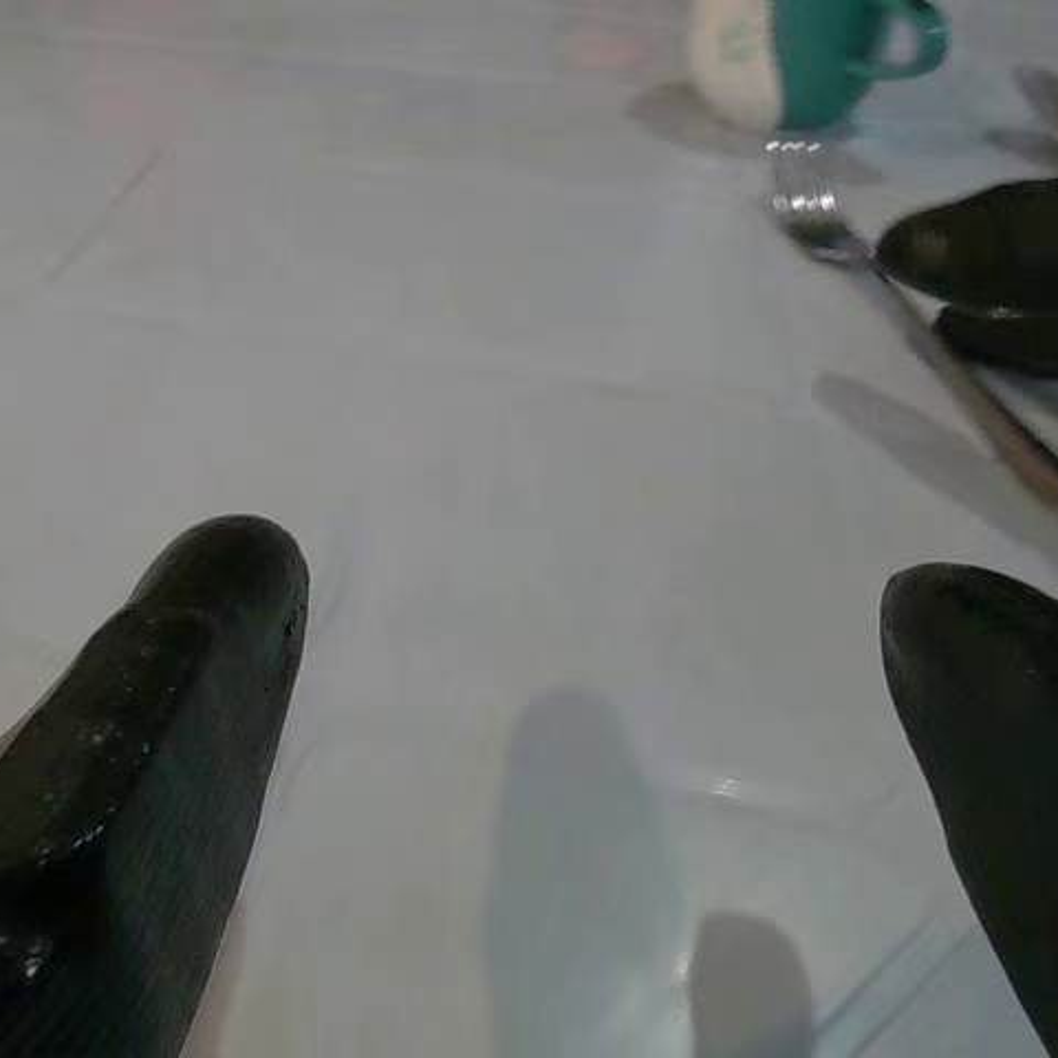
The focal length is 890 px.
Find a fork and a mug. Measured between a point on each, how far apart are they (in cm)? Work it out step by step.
Fork: at (929, 351), depth: about 24.9 cm
Mug: at (818, 58), depth: about 32.0 cm
Gap across the image: about 12.0 cm
Depth gap = 32.0 - 24.9 = 7.1 cm
Distance = sqrt(gap across the image^2 + depth gap^2) = sqrt(12.0^2 + 7.1^2) = 13.9 cm
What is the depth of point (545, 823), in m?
0.148
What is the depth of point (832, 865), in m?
0.145
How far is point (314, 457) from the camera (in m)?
0.211
